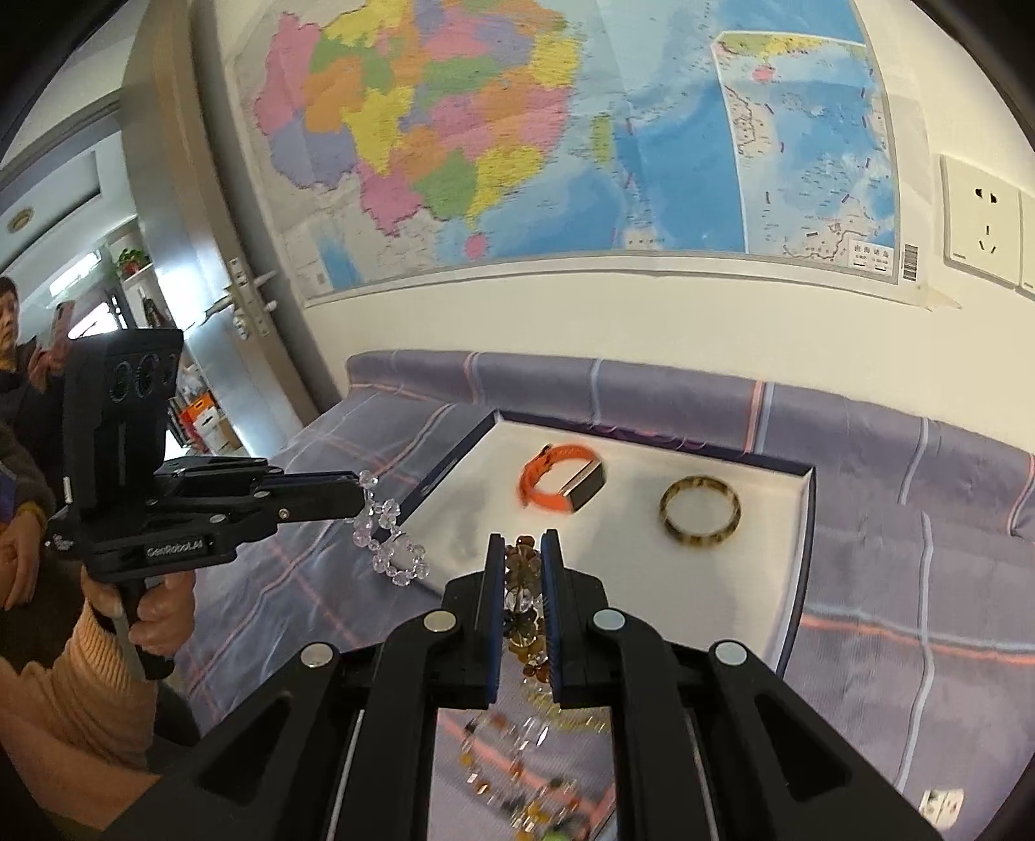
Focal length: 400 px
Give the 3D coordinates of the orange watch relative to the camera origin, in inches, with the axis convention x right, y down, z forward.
(1.9, 1.2, 11.8)
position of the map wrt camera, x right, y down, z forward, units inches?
(-4.2, -13.4, 12.7)
